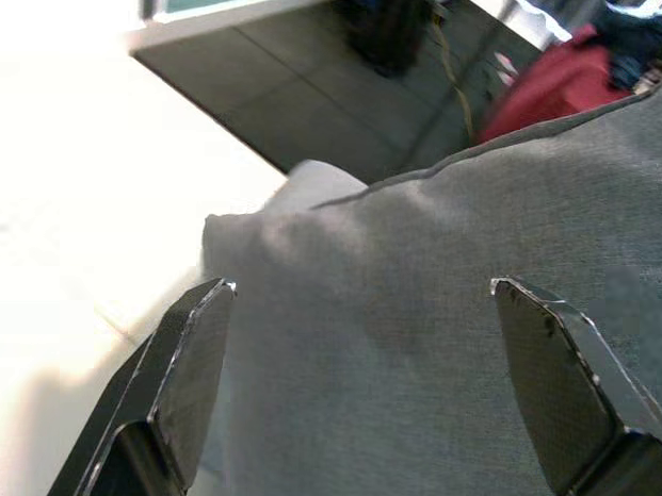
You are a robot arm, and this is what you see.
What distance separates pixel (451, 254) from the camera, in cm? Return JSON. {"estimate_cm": 19.9}
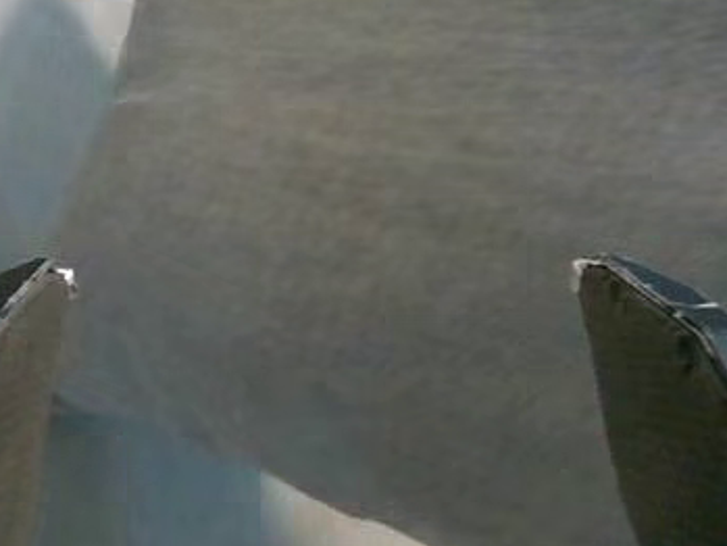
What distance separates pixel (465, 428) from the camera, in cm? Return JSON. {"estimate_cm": 19.4}
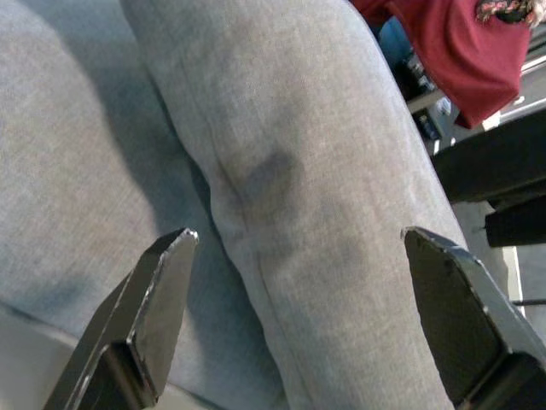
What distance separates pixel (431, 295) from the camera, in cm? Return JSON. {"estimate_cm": 9.7}
